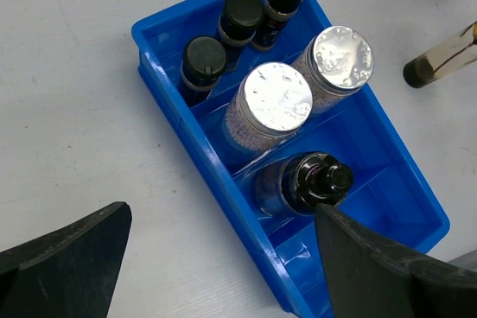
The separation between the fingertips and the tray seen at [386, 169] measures 30.8 cm.
